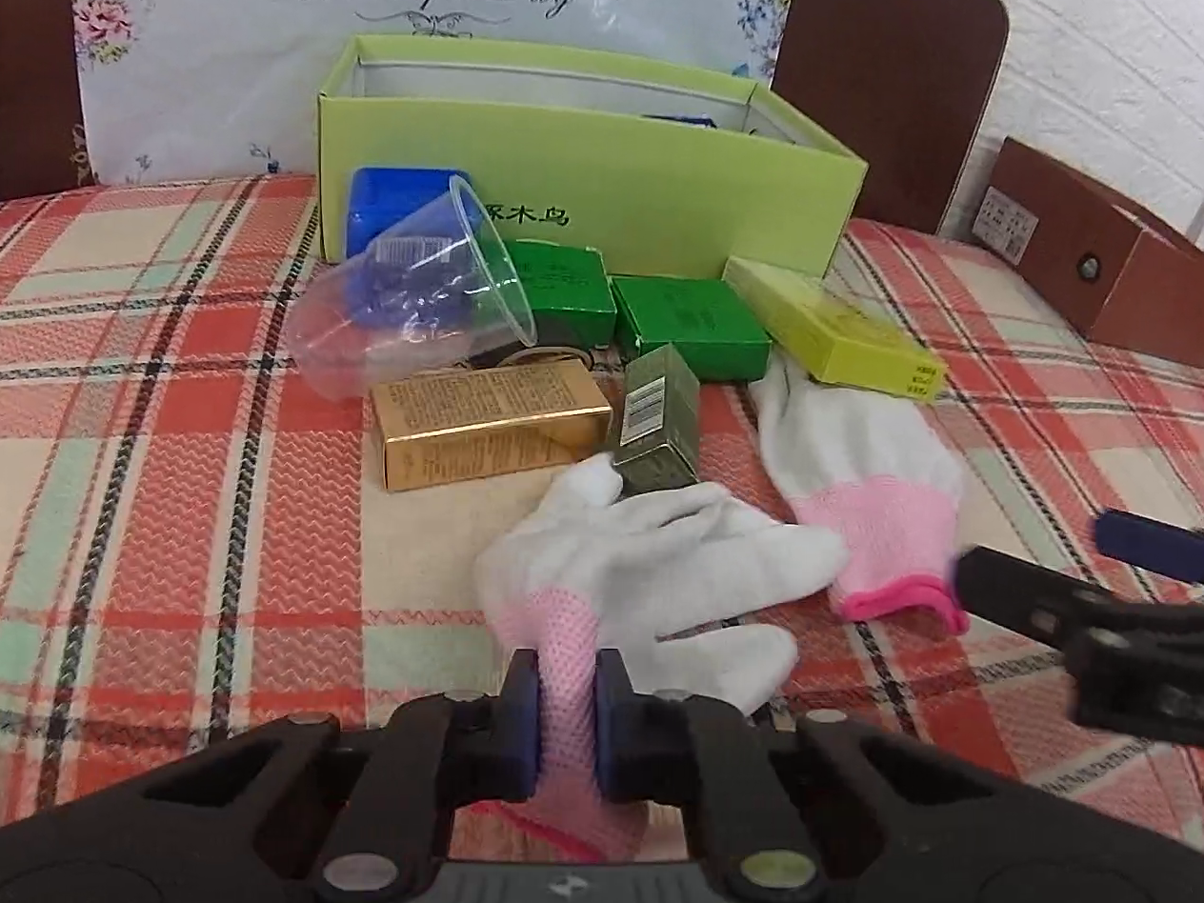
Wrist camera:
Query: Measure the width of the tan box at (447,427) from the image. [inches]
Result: 1.5 inches
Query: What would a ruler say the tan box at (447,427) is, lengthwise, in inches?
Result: 3.2 inches
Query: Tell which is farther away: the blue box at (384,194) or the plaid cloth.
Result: the blue box
